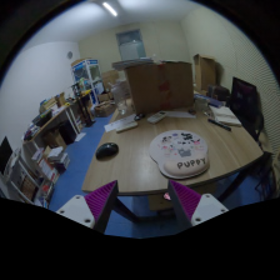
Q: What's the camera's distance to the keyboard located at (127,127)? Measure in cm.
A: Around 57.1 centimetres.
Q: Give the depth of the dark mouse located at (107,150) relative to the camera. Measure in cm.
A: 43.0 centimetres or so.
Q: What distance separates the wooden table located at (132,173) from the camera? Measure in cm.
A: It's about 34.7 centimetres away.
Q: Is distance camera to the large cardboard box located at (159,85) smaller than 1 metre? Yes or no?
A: yes
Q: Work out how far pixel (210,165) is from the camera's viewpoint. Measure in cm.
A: It's 29.8 centimetres away.
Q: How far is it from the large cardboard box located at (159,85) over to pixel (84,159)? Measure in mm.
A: roughly 1565 millimetres
